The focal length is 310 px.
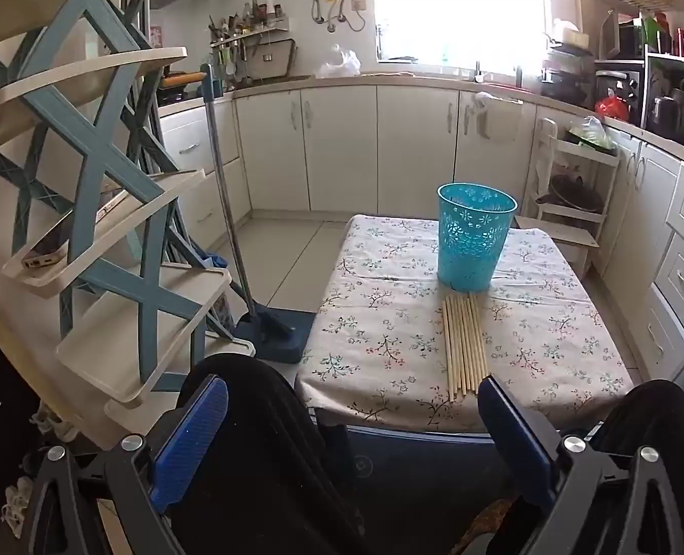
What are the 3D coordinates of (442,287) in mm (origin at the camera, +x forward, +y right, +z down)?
(533, 178, 16)

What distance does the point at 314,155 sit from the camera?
1.511 m

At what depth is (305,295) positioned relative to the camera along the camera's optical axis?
124.0 centimetres

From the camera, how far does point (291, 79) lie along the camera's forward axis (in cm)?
163.3

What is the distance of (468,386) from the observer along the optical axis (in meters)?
0.352

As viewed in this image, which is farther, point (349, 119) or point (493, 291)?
point (349, 119)

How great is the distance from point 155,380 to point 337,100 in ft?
4.623

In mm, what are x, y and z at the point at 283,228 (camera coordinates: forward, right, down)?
(1718, -327, -277)

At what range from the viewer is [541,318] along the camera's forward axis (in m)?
0.446

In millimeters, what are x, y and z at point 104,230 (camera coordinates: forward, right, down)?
(237, -233, -49)

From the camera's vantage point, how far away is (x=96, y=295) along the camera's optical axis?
0.417 meters

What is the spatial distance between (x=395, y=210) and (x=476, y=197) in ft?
3.550

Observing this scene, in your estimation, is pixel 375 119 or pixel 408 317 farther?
pixel 375 119

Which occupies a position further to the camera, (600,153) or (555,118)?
(555,118)

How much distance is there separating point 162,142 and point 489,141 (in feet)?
4.343

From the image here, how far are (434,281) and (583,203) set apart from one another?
109.4 cm

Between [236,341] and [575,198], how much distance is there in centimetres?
143.3

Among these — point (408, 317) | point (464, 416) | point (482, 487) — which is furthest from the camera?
point (482, 487)

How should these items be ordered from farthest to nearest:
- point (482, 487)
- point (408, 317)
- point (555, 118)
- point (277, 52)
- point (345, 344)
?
point (277, 52)
point (555, 118)
point (482, 487)
point (408, 317)
point (345, 344)

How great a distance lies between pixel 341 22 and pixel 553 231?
1.700m

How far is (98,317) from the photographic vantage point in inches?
15.18

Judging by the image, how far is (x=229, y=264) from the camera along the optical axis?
57.49 inches

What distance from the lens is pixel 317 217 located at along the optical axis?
5.685 feet
